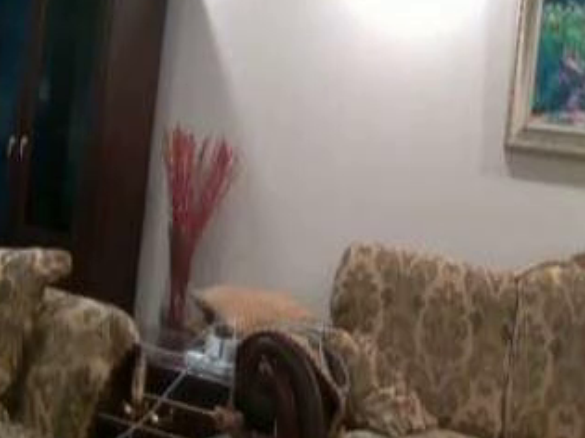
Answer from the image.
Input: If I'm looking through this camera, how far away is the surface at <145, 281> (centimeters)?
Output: Approx. 329 cm.
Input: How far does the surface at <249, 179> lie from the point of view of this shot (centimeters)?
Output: Approx. 308 cm.
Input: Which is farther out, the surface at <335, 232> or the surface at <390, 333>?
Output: The surface at <335, 232>.
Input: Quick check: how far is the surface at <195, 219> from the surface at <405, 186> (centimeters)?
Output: Approx. 103 cm.
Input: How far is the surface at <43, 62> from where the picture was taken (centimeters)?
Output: Approx. 306 cm.
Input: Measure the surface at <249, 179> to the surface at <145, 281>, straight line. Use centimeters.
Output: Approx. 73 cm.
